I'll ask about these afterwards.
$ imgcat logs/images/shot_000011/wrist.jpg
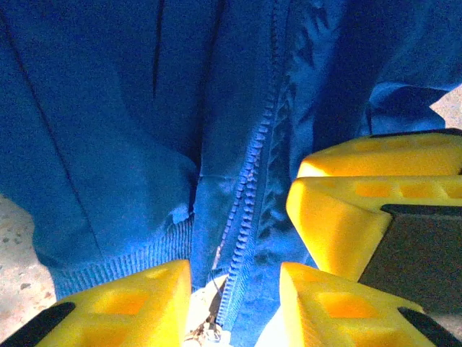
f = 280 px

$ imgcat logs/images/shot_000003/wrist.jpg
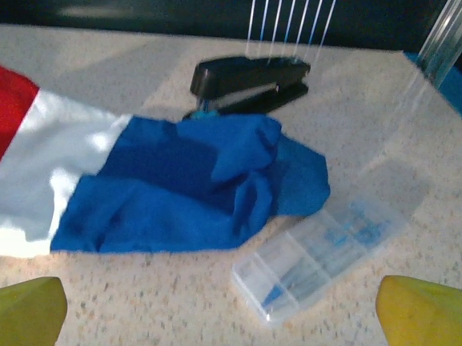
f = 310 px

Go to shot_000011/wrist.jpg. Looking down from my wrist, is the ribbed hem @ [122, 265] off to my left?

yes

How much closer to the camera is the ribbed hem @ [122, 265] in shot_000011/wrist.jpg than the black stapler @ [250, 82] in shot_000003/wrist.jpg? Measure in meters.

0.161m

